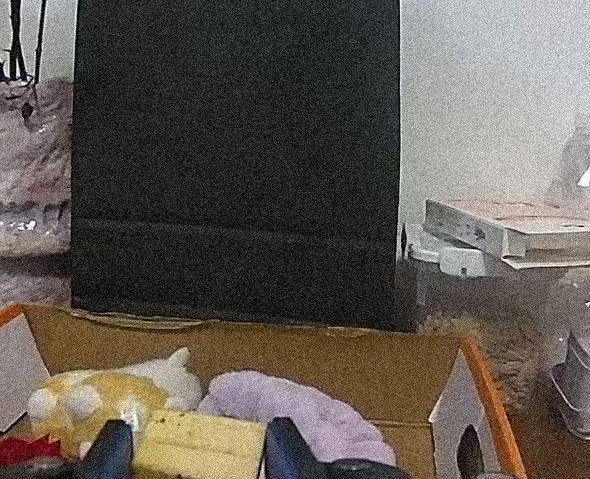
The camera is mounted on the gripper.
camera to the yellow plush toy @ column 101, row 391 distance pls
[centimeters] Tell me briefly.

About 32.3 cm from the camera.

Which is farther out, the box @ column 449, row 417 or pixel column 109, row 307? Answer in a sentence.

The farther one is pixel column 109, row 307.

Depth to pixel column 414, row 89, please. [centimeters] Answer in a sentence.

That's 54.8 cm.

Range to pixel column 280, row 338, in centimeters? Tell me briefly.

Somewhere near 44.5 cm.

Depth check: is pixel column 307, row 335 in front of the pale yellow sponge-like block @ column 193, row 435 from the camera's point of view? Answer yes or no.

no

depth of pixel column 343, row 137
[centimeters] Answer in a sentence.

It's 44.9 cm away.

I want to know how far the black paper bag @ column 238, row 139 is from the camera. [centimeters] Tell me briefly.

Estimated at 47.0 cm.

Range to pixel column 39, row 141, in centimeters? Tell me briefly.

49.6 cm from the camera.

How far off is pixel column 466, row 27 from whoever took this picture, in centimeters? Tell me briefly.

Roughly 52.9 cm.

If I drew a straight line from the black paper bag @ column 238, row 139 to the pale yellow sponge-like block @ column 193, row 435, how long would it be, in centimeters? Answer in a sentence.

I'd say 35.0 cm.

